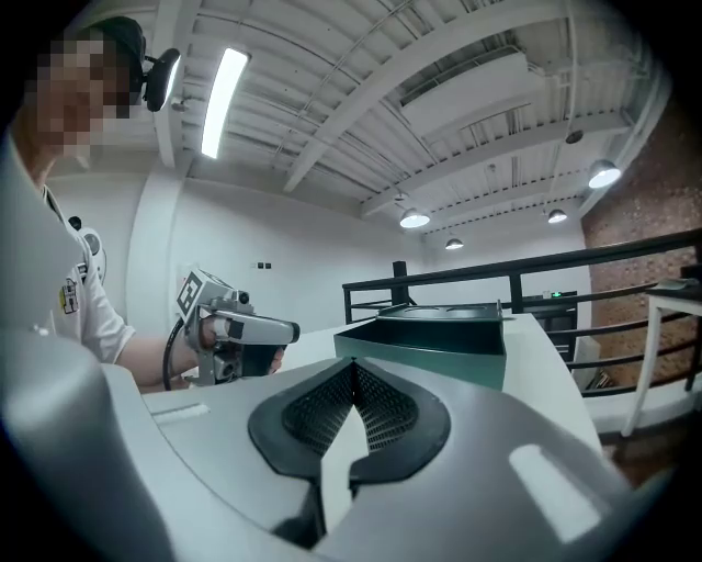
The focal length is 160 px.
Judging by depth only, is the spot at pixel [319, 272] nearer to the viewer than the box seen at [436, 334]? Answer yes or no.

No

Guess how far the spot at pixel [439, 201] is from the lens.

3.65 metres

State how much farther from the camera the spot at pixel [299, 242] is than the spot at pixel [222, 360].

2.72 metres

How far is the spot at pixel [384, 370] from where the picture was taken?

0.08 metres

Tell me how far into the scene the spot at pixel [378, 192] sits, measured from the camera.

3.47 metres

